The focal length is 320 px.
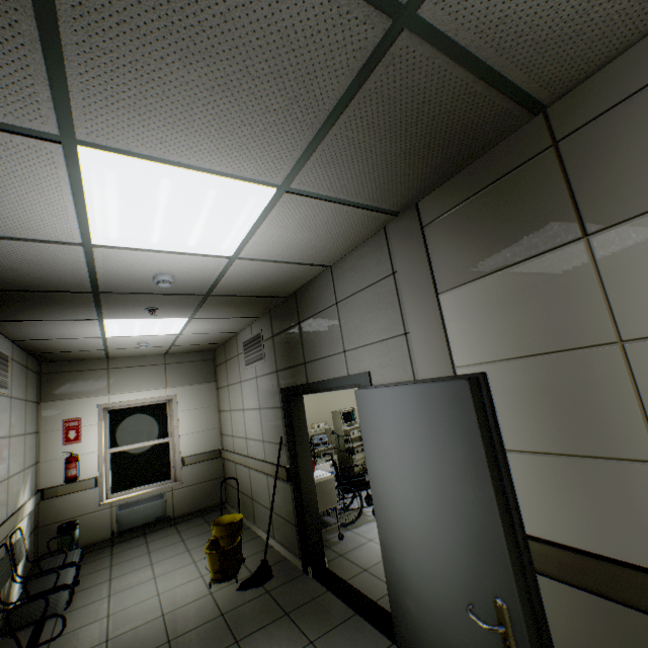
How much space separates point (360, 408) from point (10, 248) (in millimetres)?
2713

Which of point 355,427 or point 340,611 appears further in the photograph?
point 355,427

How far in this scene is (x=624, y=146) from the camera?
4.56ft

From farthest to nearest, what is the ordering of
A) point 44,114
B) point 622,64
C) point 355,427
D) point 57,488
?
point 355,427 → point 57,488 → point 622,64 → point 44,114

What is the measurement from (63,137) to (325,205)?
136 centimetres

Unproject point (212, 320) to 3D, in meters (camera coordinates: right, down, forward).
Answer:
(-1.61, -0.05, 4.65)

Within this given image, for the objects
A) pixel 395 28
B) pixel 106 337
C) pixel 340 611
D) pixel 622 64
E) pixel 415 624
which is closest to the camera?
pixel 395 28

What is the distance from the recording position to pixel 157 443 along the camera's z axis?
6.50 meters

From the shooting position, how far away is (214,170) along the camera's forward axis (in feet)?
5.59

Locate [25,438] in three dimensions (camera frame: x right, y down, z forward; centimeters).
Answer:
(-435, 168, 472)

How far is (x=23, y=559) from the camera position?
4.46 meters

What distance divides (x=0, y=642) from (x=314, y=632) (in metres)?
3.46

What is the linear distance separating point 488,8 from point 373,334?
2.04 meters

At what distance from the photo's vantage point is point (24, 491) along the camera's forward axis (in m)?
4.60

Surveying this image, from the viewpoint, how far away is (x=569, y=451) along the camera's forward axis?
62.4 inches

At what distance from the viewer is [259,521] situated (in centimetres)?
517

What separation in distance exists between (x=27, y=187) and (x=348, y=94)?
1618mm

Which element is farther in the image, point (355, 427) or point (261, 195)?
point (355, 427)

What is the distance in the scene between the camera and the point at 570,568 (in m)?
1.55

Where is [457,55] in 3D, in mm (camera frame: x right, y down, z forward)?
(525, -1061, 1278)

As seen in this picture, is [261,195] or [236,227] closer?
[261,195]

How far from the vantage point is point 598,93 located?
146cm

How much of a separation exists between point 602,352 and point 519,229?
733 millimetres
